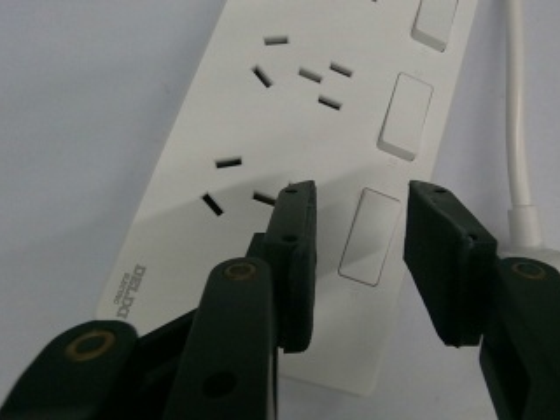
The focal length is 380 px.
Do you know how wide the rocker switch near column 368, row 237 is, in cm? 1.3 centimetres
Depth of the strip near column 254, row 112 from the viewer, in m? 0.120 metres
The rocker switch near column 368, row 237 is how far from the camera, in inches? 4.8 inches
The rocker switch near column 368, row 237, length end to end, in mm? 28 millimetres
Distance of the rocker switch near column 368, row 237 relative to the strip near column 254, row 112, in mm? 54 millimetres
